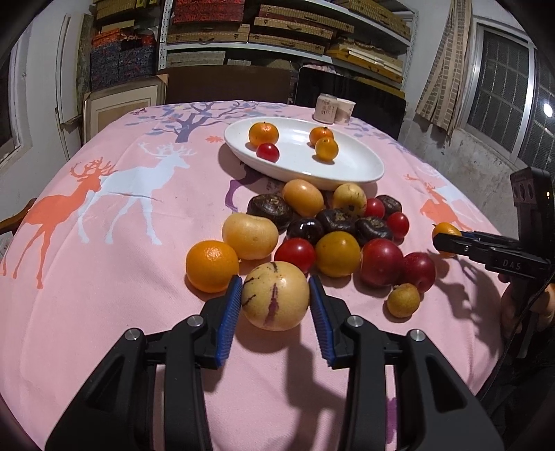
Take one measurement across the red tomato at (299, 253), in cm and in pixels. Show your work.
Actual size: about 2.8 cm
Edges: (280, 246), (315, 260)
Size in pixels = sqrt((315 - 280)^2 + (260 - 246)^2) = 38 px
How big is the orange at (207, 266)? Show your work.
Actual size: about 3.6 cm
Edges: (185, 266), (239, 266)
Size in pixels = 239 - 185 = 54 px
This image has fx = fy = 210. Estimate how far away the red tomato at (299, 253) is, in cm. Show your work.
Distance = focal length * actual size / size in pixels = 210 * 2.8 / 38 = 15.5 cm
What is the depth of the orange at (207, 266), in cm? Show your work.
Distance = focal length * actual size / size in pixels = 210 * 3.6 / 54 = 14.0 cm
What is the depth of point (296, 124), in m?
0.406
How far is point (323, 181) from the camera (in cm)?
22.5
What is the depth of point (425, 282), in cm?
14.7
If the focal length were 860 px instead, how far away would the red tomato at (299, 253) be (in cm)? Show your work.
Distance = focal length * actual size / size in pixels = 860 * 2.8 / 38 = 63.4 cm
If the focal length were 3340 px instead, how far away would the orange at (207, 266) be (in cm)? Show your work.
Distance = focal length * actual size / size in pixels = 3340 * 3.6 / 54 = 222.7 cm
